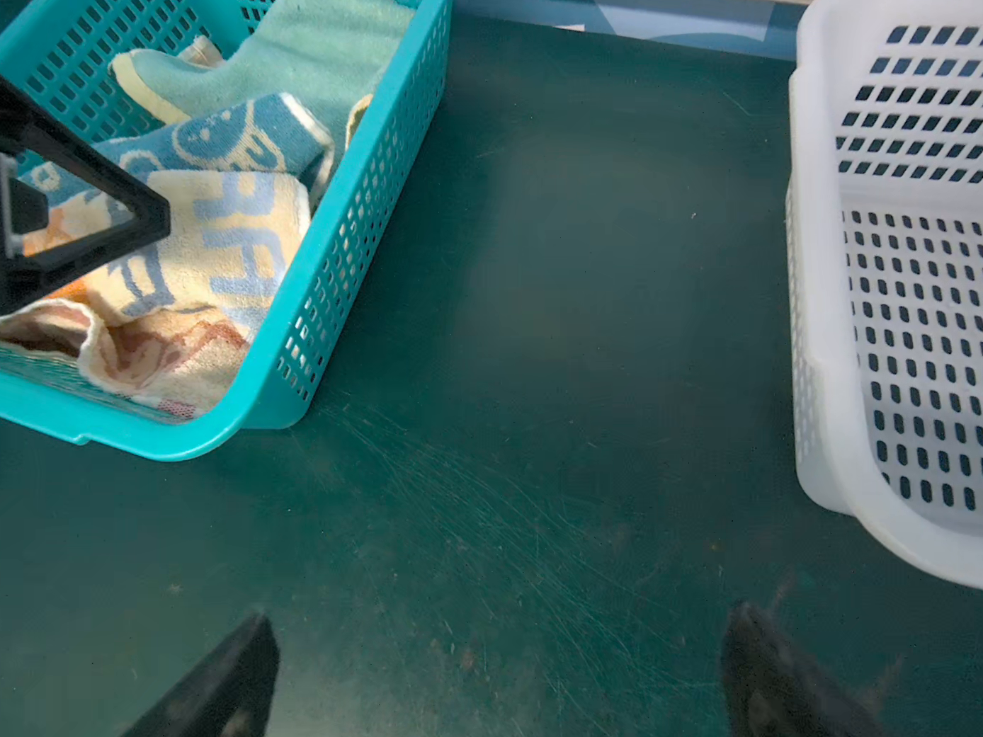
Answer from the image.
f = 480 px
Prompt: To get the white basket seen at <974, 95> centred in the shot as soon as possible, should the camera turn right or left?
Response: Right.

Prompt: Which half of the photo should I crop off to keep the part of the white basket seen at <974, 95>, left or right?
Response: Left.

